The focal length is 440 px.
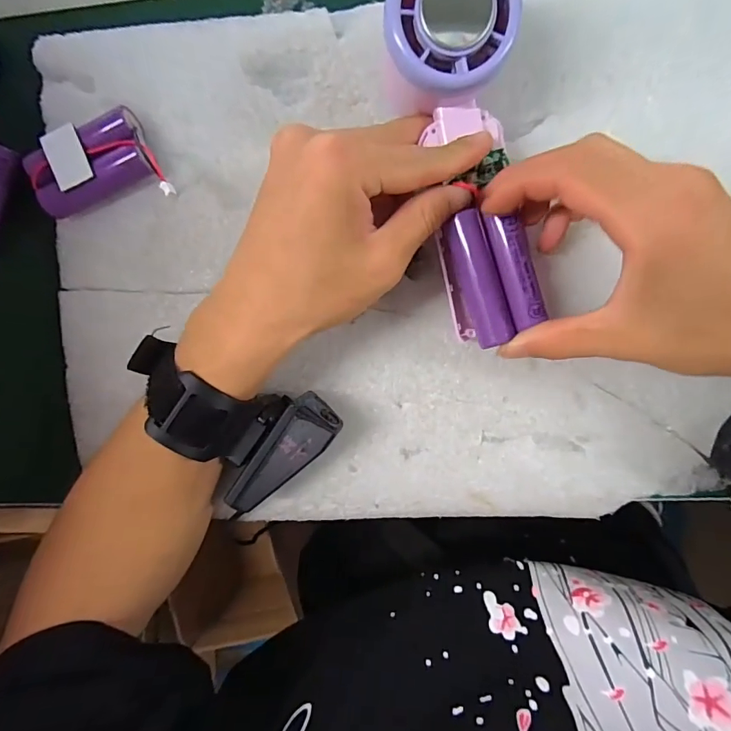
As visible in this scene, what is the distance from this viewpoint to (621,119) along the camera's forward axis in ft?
0.751

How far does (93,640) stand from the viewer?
221 mm

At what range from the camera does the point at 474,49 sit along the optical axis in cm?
18.6

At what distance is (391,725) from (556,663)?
3.24 inches

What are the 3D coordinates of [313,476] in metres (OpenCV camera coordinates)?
(-0.030, 0.066, 0.258)

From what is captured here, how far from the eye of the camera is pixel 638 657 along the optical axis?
0.622 feet

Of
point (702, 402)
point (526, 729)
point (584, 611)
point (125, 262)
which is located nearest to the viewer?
point (526, 729)

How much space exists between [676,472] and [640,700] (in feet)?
0.367

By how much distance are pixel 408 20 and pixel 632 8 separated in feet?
0.421

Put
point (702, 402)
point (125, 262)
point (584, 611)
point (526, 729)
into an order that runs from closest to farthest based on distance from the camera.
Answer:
point (526, 729) → point (584, 611) → point (702, 402) → point (125, 262)

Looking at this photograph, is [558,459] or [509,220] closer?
[509,220]

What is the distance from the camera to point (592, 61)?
0.228 meters

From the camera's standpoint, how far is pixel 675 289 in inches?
6.41

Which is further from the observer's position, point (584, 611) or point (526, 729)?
point (584, 611)

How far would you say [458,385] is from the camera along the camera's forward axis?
24.5 centimetres

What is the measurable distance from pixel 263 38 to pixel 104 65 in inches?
3.69

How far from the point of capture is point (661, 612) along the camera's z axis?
0.202 meters

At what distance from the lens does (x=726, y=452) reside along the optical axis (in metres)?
0.209

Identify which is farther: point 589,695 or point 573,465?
point 573,465

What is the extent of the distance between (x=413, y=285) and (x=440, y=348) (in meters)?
0.038

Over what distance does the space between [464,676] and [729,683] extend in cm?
10.4

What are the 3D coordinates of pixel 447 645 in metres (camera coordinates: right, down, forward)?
(0.040, 0.137, 0.213)

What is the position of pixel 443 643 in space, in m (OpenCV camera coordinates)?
(0.039, 0.137, 0.214)
